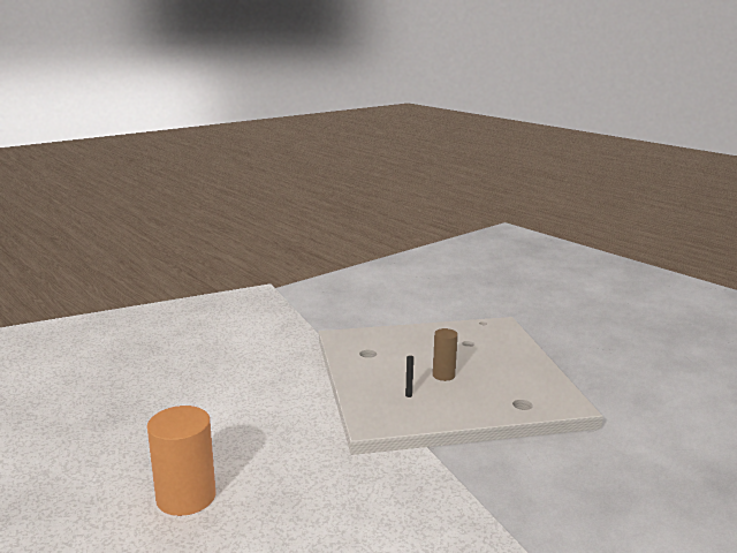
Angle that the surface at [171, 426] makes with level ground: 0°
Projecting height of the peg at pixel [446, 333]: 32 millimetres
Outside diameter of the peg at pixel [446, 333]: 16 millimetres
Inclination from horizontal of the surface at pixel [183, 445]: 90°
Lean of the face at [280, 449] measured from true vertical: 90°
